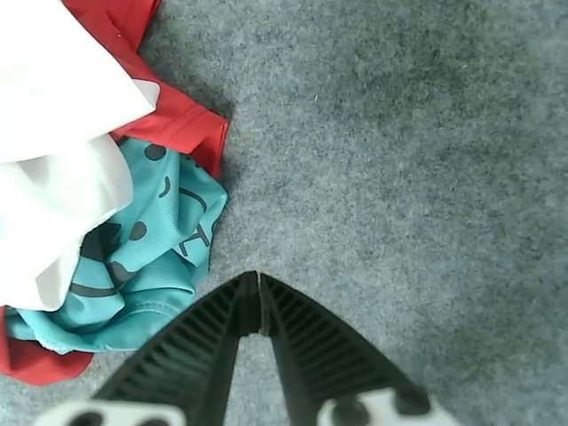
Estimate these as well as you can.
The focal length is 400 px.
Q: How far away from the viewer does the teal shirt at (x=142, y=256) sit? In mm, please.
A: ~184 mm.
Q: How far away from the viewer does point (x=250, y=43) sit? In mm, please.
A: ~213 mm.
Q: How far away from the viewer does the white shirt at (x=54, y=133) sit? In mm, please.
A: ~168 mm.
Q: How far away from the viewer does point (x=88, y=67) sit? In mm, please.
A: ~164 mm.
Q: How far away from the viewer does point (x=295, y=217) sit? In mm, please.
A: ~231 mm.
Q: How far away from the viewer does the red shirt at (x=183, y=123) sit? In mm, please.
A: ~186 mm.
